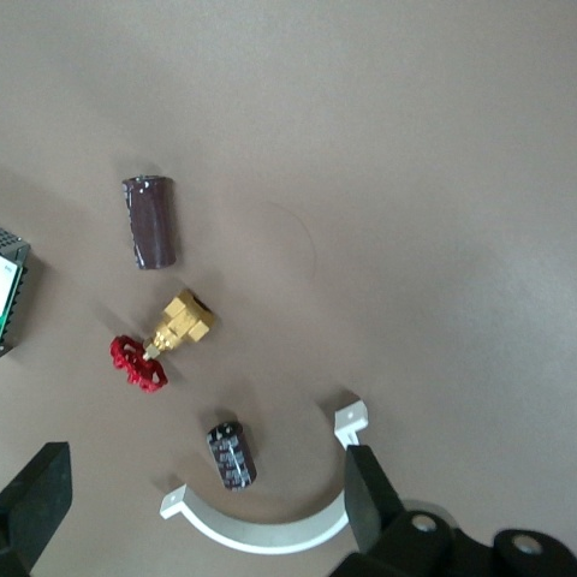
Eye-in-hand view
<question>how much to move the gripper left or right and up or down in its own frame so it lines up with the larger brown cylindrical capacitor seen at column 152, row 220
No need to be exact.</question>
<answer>Move the gripper 5 cm left and 10 cm up.</answer>
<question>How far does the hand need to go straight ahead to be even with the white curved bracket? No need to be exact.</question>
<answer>The white curved bracket: 24 cm.</answer>
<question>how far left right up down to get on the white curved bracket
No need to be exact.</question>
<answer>Slide 3 cm right and 17 cm down.</answer>
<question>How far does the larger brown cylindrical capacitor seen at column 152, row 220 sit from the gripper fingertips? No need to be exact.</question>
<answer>Distance is 19 cm.</answer>
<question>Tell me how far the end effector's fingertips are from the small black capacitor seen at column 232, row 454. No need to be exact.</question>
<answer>21 cm from the fingertips.</answer>
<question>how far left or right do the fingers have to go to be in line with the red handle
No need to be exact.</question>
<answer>Maybe 6 cm left.</answer>
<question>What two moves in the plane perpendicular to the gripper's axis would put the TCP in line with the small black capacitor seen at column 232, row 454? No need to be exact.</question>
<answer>To center the small black capacitor seen at column 232, row 454 on the tool axis, the gripper moves 1 cm right and 8 cm down.</answer>
